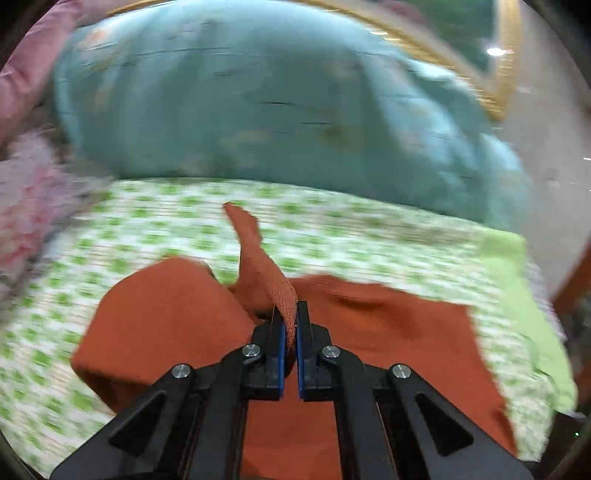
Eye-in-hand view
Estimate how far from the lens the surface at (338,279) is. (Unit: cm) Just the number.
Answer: 32.7
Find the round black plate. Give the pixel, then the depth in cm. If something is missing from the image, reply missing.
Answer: missing
